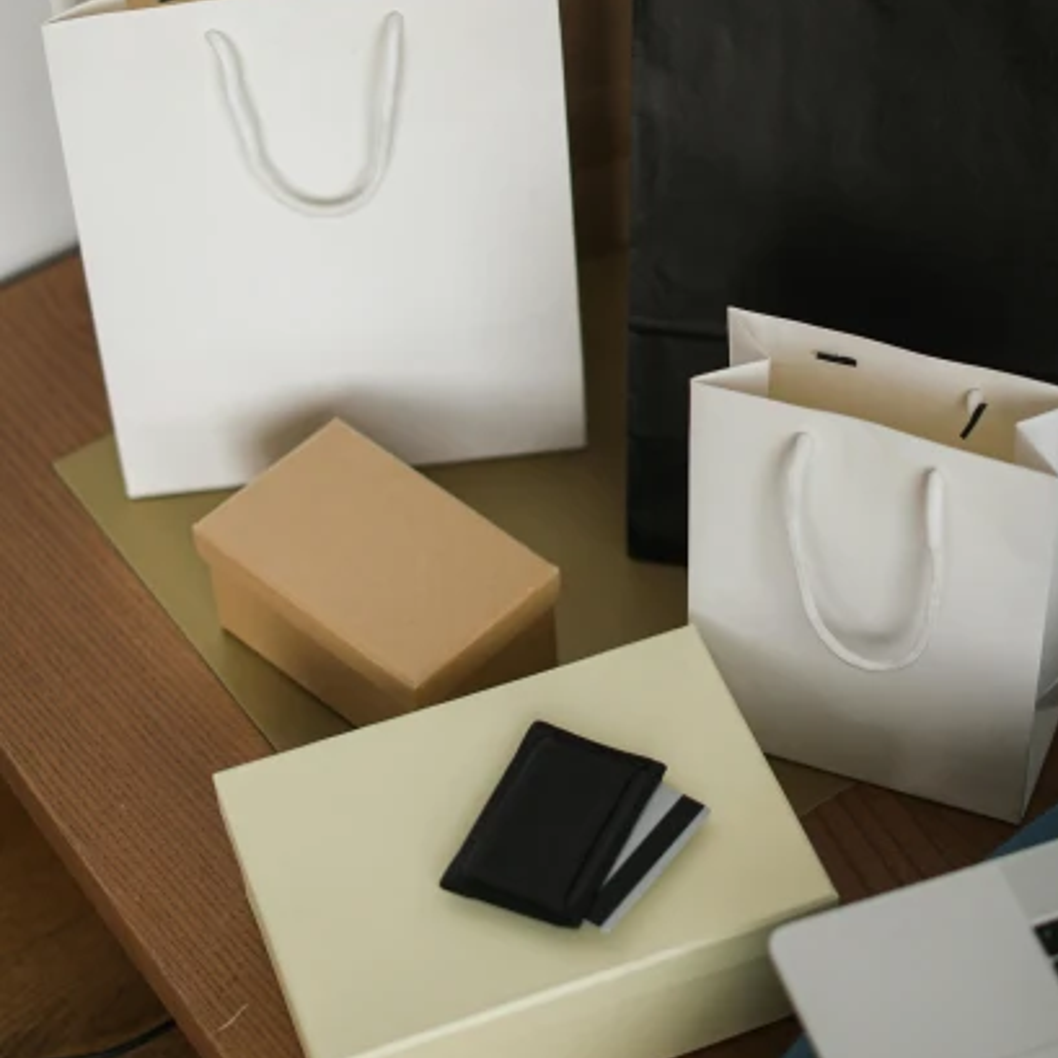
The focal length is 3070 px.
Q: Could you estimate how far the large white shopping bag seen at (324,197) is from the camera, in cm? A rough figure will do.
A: It's roughly 181 cm from the lens.
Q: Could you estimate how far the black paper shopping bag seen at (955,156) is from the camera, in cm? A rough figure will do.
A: It's roughly 169 cm from the lens.
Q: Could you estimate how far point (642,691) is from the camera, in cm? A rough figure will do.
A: It's roughly 163 cm from the lens.
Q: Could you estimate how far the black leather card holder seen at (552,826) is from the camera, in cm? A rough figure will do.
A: It's roughly 156 cm from the lens.
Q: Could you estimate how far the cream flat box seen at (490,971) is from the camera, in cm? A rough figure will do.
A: It's roughly 150 cm from the lens.
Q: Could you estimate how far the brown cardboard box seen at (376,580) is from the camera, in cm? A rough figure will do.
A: It's roughly 172 cm from the lens.
